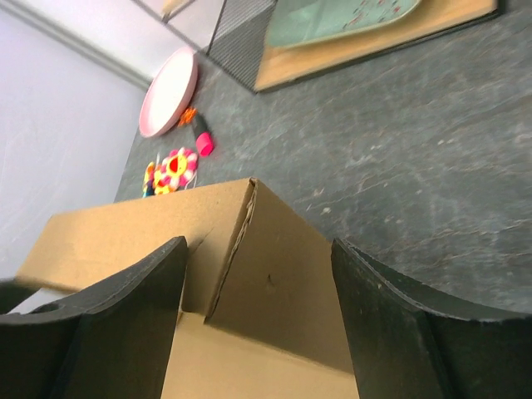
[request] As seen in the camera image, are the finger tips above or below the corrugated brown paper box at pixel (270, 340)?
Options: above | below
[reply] above
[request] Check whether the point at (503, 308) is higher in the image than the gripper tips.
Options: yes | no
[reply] no
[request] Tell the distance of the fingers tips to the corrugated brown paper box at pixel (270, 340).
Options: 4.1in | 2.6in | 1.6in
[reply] 1.6in
